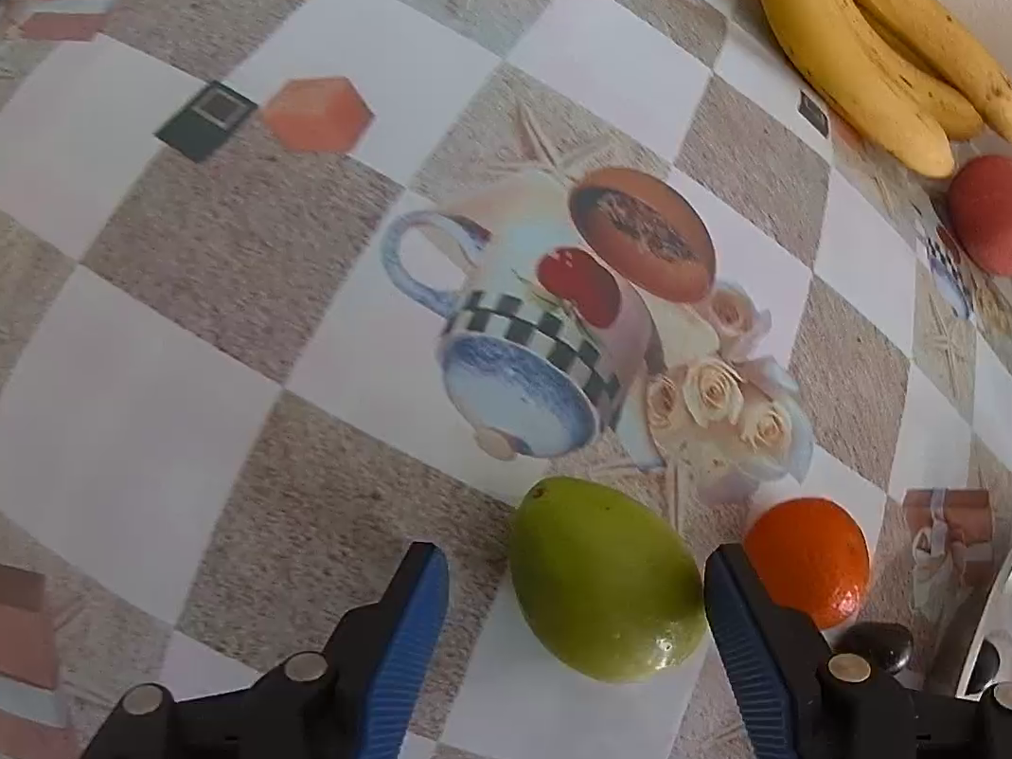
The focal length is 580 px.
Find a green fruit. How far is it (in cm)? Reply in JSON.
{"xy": [605, 579], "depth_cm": 11.4}
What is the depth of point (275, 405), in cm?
12.0
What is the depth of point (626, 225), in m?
0.171
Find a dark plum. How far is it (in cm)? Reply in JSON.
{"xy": [878, 645], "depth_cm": 16.3}
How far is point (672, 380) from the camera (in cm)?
16.7
